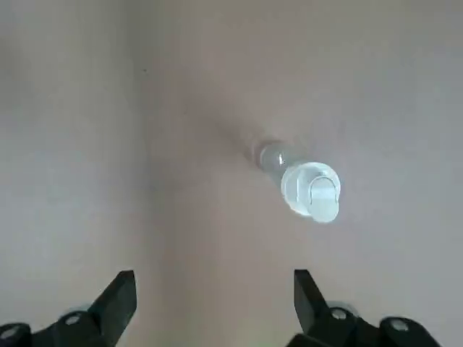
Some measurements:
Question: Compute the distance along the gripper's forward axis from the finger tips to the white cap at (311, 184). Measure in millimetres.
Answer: 117 millimeters.

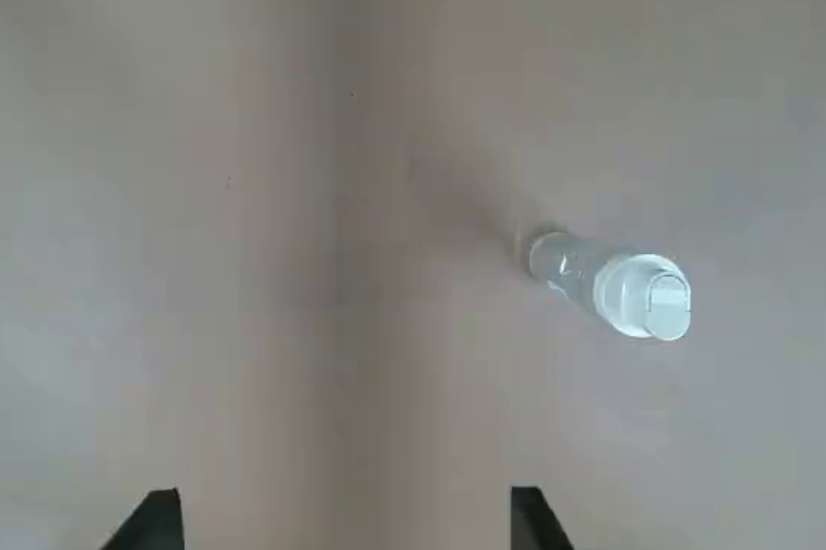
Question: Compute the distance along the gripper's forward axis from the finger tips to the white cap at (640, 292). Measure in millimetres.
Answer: 235 millimeters.

